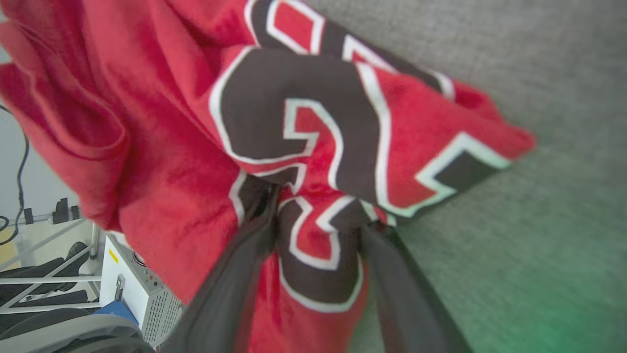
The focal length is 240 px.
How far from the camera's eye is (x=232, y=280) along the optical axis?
67 mm

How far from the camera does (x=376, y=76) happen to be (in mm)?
65

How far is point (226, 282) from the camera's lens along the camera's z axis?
66 millimetres

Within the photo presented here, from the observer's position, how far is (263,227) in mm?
84

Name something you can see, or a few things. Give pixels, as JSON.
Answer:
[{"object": "jersey", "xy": [161, 162]}]

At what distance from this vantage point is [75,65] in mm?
103

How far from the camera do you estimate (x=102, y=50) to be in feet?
0.33
